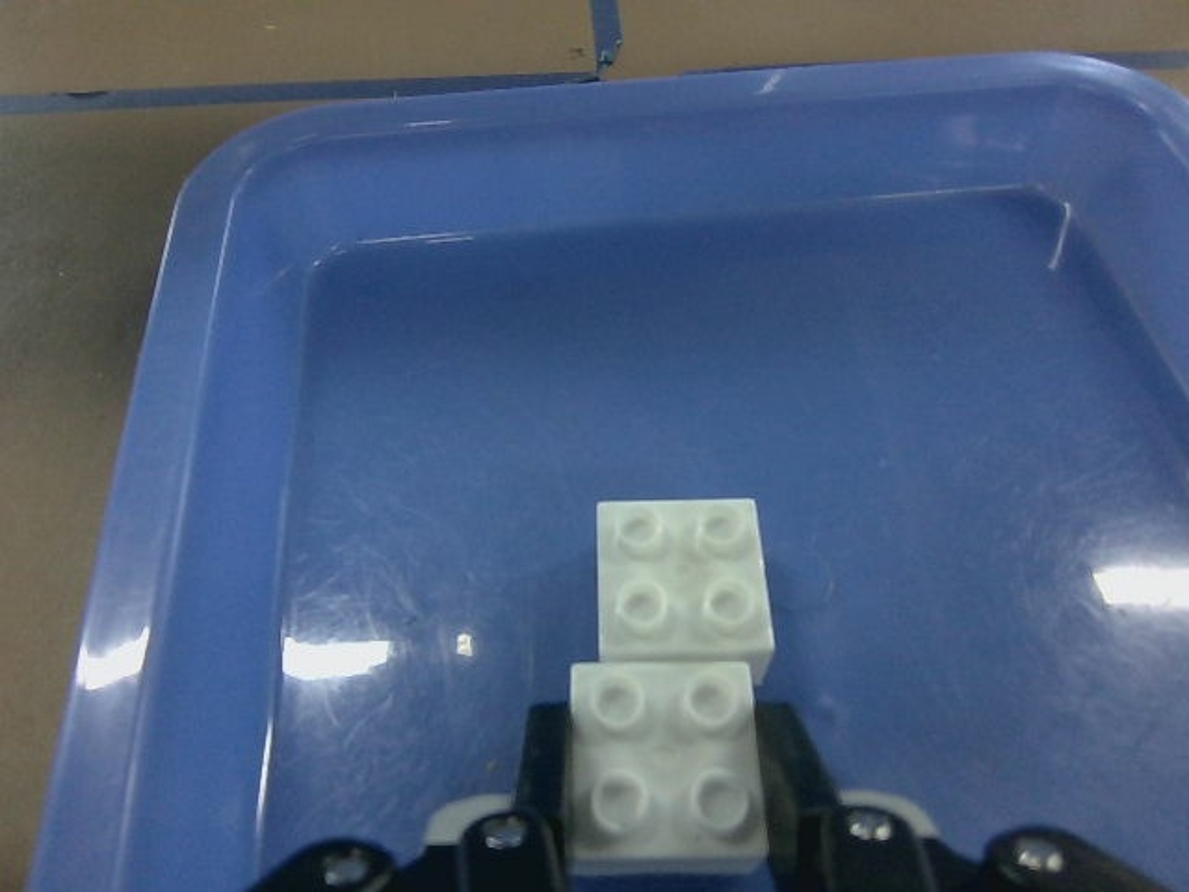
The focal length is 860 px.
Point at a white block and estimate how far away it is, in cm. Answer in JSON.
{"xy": [666, 794], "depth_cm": 14.2}
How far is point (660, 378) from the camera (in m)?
0.22
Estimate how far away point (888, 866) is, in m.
0.10
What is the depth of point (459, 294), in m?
0.23
